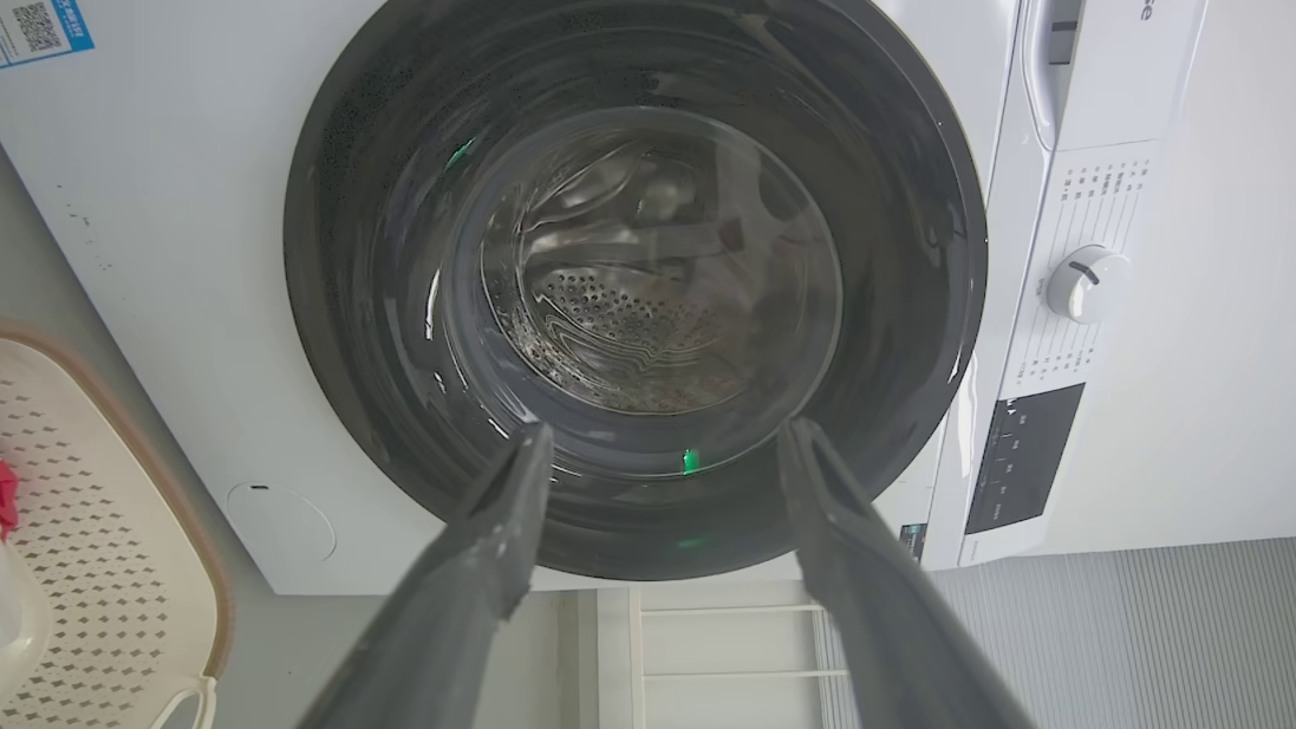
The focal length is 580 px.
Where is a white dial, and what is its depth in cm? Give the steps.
Position in the image: (1091, 279)
Opposite edges: (1073, 319), (1103, 248)
Apparent size = √((1103 - 1073)² + (319 - 248)²) = 77 px
Physical size ≈ 5.5 cm
Distance = focal length · physical size / apparent size = 580 · 5.5 / 77 = 41.4 cm
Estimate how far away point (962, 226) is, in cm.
38.0
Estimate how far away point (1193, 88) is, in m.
0.390
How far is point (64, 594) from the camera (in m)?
0.417
